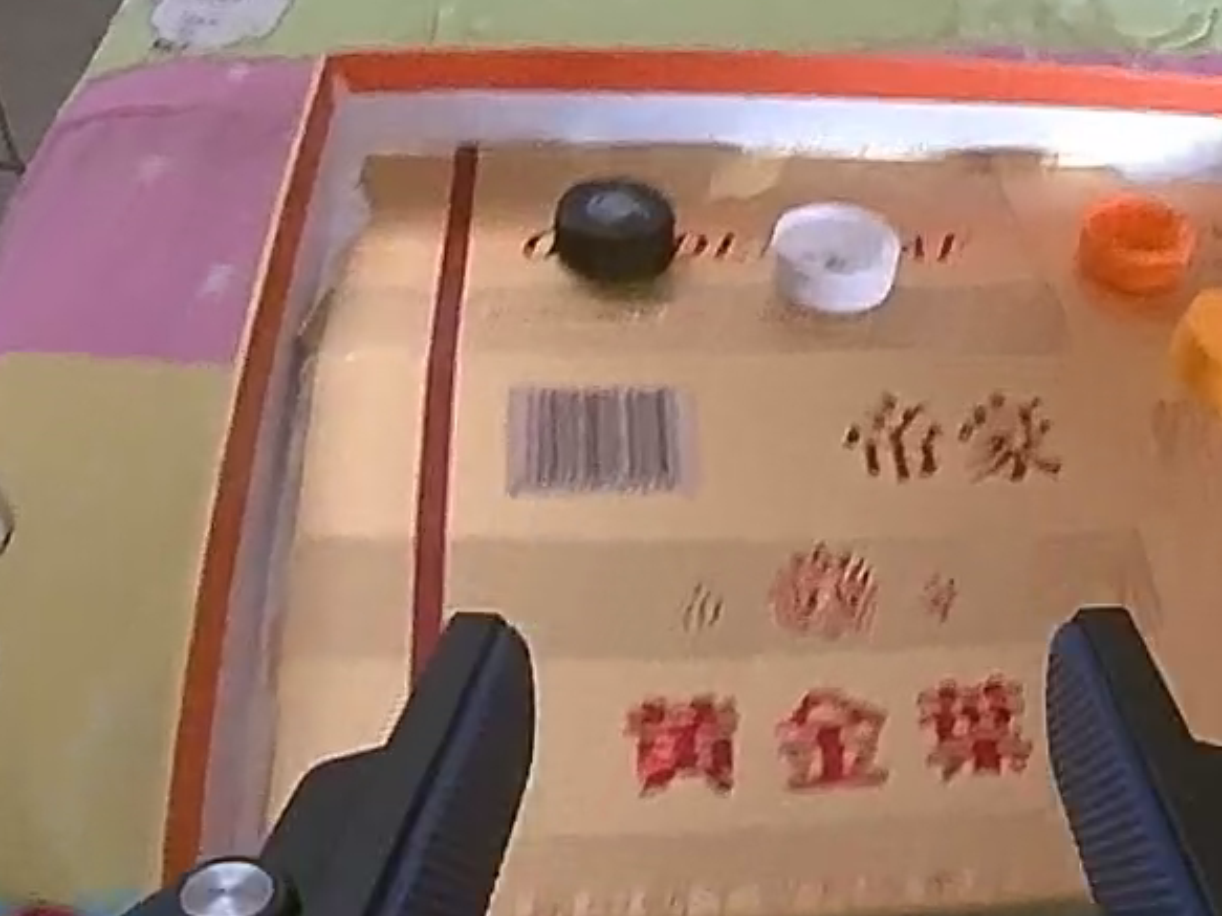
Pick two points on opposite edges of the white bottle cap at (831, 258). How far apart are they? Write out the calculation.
True span ≈ 3.1 cm
Opposite edges: (772, 258), (900, 258)
Apparent span = 900 − 772 = 128 px
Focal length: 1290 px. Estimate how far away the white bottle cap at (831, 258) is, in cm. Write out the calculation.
Distance from the camera = focal length × true span / apparent span = 1290 × 3.1 / 128 = 31.2 cm
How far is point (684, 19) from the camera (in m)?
0.414
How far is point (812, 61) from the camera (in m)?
0.344
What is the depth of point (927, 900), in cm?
21.1
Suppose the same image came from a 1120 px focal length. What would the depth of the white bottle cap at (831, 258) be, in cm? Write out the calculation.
Distance from the camera = focal length × true span / apparent span = 1120 × 3.1 / 128 = 27.1 cm
